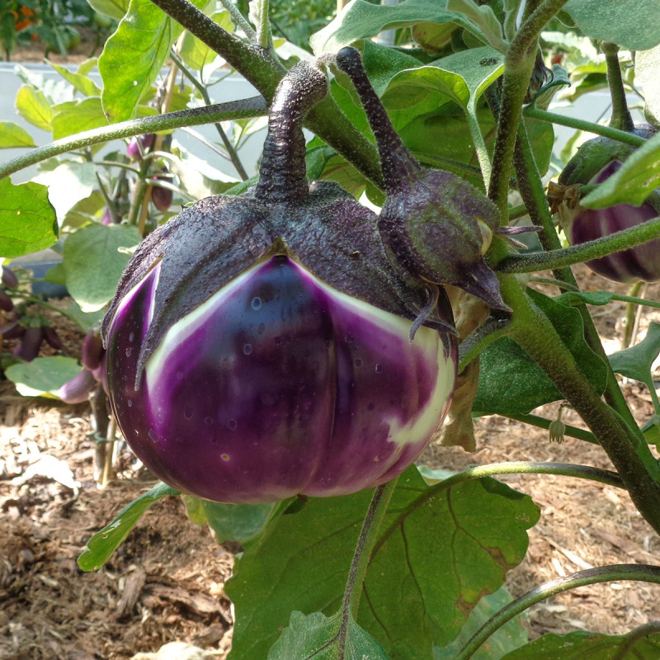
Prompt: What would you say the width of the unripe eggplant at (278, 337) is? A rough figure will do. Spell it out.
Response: four inches

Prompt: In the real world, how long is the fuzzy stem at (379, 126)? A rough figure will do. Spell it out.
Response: two inches

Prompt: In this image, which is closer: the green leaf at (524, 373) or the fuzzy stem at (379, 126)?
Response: the fuzzy stem

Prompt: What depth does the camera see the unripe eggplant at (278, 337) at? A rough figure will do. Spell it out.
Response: fourteen inches

